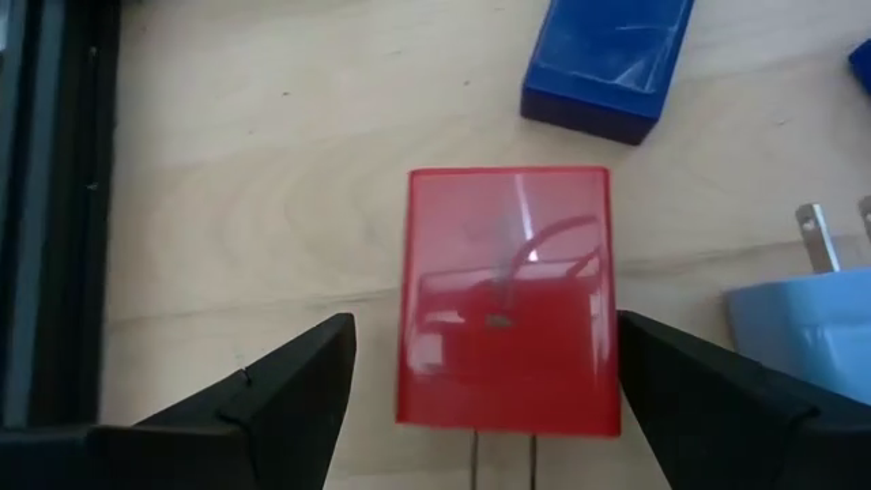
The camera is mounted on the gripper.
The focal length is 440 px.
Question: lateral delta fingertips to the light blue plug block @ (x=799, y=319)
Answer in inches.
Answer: Right 2.6in.

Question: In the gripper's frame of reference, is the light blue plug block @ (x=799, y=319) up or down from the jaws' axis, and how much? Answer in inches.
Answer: Up 0.4in.

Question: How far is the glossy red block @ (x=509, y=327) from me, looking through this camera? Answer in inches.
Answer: 4.1in.

